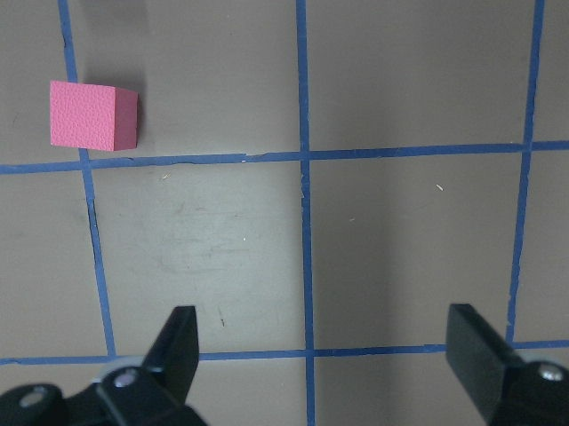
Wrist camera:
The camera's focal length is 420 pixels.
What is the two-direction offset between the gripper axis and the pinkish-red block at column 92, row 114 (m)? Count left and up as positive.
+0.201, +0.080

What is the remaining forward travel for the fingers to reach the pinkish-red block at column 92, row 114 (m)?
0.241

